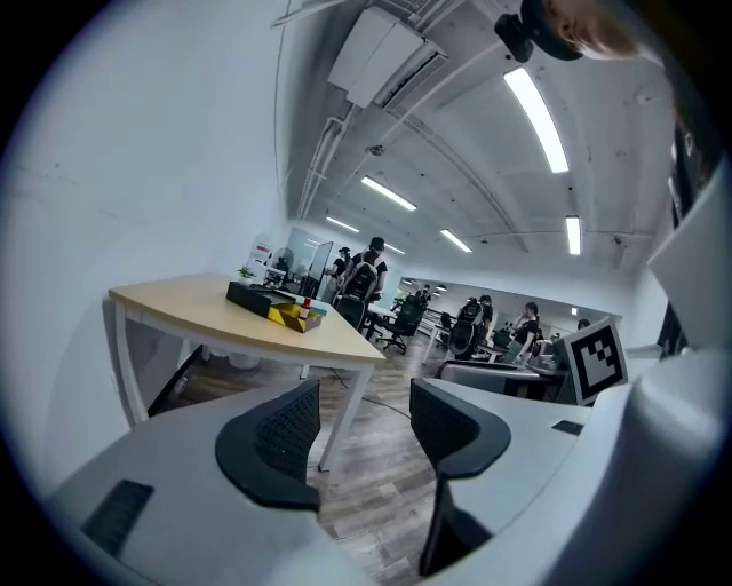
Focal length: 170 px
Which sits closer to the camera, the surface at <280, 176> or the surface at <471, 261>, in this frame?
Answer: The surface at <280, 176>.
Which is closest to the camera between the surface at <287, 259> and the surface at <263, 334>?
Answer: The surface at <263, 334>.
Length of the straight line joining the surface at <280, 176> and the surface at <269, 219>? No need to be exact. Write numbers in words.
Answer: Eighty-two centimetres.
